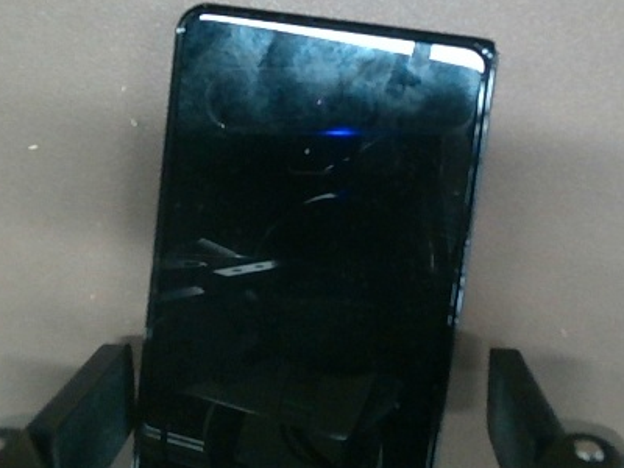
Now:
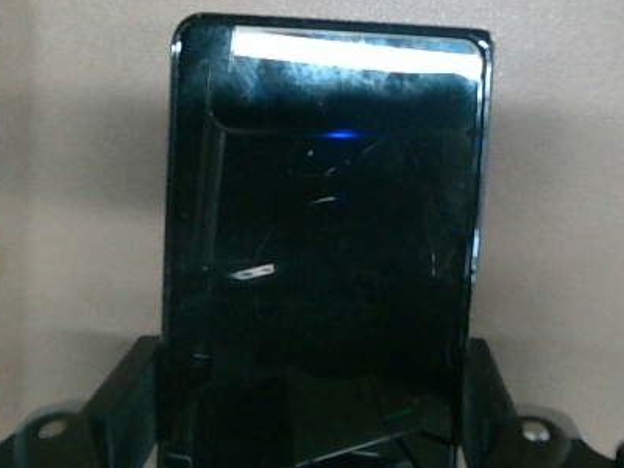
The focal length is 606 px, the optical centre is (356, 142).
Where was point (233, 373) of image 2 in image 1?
moved
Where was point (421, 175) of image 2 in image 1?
moved
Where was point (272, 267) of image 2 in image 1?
moved
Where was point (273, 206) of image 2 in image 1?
moved
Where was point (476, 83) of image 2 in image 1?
moved
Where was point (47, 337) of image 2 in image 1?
out of view
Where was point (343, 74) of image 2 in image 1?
moved
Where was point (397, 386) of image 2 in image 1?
moved
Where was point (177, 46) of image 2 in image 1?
moved
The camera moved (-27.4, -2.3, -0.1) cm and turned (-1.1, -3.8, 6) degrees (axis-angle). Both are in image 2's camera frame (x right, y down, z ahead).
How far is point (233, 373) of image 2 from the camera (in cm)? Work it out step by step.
In image 1: it moved, so can't triangulate
Depth by eye ≈ 13.7 cm
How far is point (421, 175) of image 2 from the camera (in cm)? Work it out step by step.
In image 1: it moved, so can't triangulate
Depth by eye ≈ 13.3 cm
